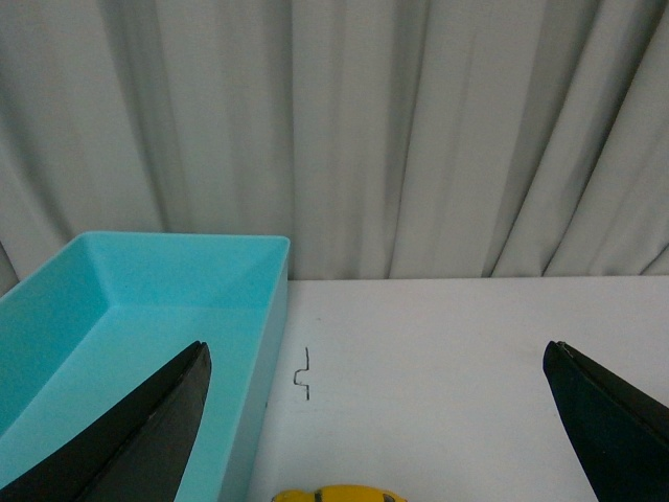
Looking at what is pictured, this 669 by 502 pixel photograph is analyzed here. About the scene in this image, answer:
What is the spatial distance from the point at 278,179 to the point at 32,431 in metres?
0.33

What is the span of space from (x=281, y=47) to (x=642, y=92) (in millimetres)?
367

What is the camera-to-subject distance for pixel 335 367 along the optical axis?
432 millimetres

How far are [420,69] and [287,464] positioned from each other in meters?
0.38

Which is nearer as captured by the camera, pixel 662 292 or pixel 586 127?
pixel 586 127

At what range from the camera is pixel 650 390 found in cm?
41.4

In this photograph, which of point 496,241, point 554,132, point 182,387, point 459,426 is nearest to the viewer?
point 182,387

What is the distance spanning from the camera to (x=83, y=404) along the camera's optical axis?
387 mm

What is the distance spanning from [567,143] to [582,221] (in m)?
0.11

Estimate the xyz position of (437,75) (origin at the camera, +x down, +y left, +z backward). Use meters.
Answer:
(-0.176, -0.100, -0.404)

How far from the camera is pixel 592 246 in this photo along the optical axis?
54.0cm

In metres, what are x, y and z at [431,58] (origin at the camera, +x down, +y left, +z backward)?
(-0.190, -0.093, -0.396)

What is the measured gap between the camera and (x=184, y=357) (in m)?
0.09

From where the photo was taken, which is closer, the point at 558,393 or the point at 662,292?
the point at 558,393

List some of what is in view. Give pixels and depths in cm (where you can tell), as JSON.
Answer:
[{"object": "white table", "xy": [471, 334], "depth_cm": 47.8}, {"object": "teal bin", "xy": [267, 344]}]

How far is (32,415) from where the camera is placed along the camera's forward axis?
37.6 cm

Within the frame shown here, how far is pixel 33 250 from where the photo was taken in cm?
51.3

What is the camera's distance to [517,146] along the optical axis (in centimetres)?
46.5
